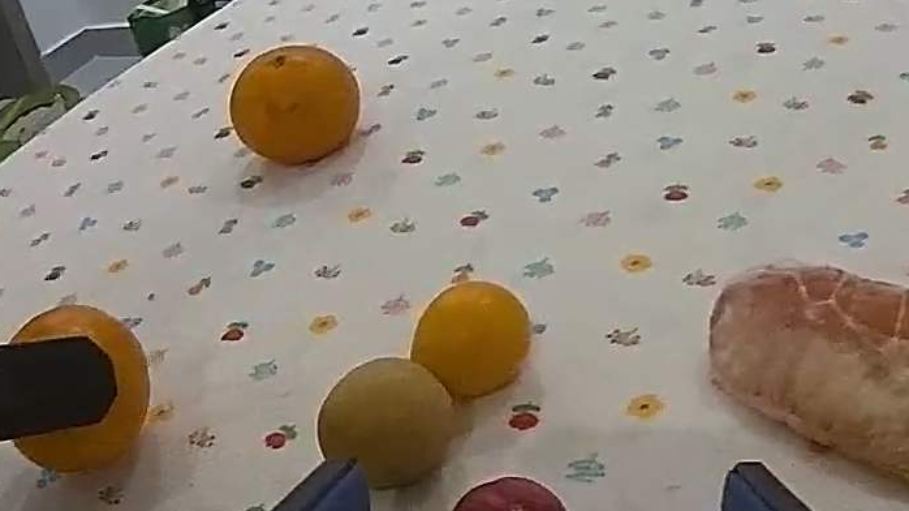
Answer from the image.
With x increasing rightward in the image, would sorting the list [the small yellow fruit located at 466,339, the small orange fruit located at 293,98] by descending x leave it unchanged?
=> yes
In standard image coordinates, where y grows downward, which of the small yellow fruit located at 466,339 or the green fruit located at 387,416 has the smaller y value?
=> the small yellow fruit
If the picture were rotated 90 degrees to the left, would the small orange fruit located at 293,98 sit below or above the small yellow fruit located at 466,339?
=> below
